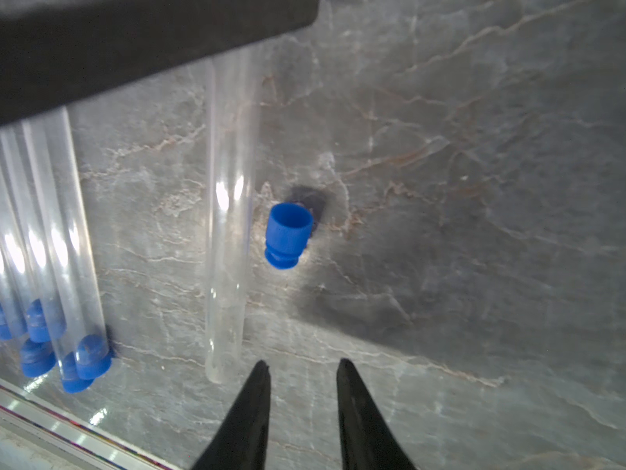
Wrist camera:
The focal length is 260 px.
The range from the camera to the point at [603, 129] is 7.3cm.
In camera coordinates, the loose blue stopper at [286, 235] has a depth of 8.5cm.
Measured from the camera, the farther of the point at [597, 75] and the point at [98, 298] is the point at [98, 298].
The point at [581, 390] has a depth from the camera of 10.0cm.
Measured from the camera, the point at [361, 282] is 10.3cm away.
